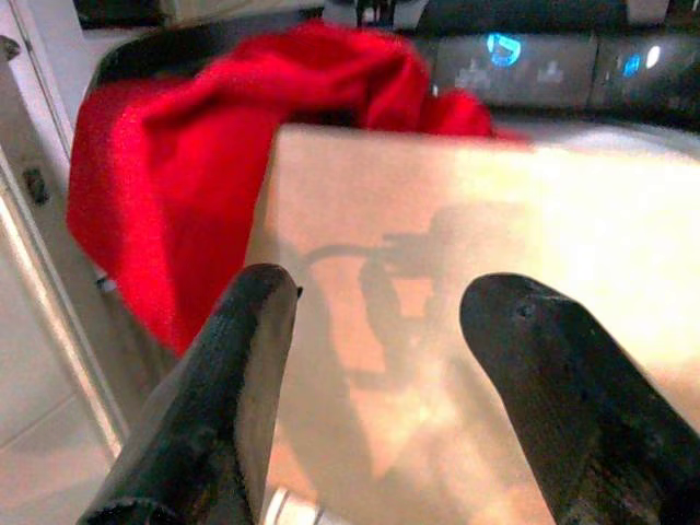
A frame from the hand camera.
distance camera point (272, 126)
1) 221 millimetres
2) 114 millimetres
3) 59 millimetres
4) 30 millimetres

1)

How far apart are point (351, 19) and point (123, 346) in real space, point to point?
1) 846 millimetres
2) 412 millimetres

2)

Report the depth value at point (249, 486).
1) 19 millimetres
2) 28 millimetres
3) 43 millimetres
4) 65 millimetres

4)

